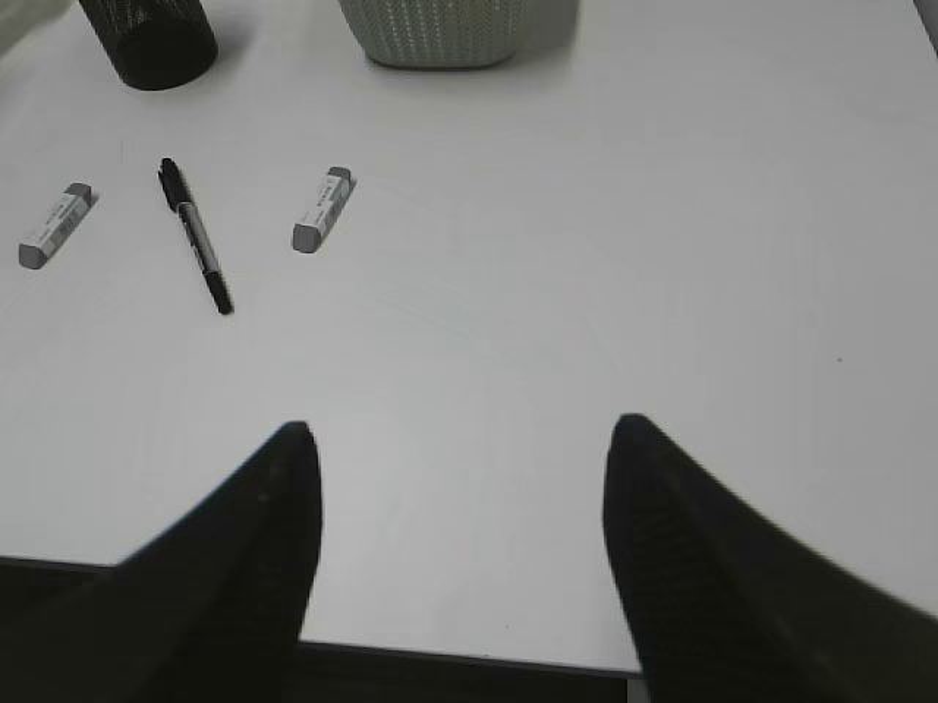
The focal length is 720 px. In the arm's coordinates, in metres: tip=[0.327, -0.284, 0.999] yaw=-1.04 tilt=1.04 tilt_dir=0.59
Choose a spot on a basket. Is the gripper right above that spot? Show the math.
Basket: pixel (431, 31)
Where the gripper would land: (513, 690)
Error right in the image ~ -0.034 m
Error up in the image ~ 0.397 m
Image right, in the arm's axes = (cos(yaw), sin(yaw)) = (cos(-1.04), sin(-1.04)) = (0.506, -0.862)
Image up, in the arm's axes = (-sin(yaw), cos(yaw)) = (0.862, 0.506)
Move = error right * image right + error up * image up = -0.034 * (0.506, -0.862) + 0.397 * (0.862, 0.506) = (0.325, 0.230) m
Target = tip + move = (0.327, -0.284) + (0.325, 0.230) = (0.652, -0.054) m
Distance to move = sqrt(0.325**2 + 0.230**2) = 0.398 m
Lined up (within 0.02 m)? 0.398 >= 0.02, so no
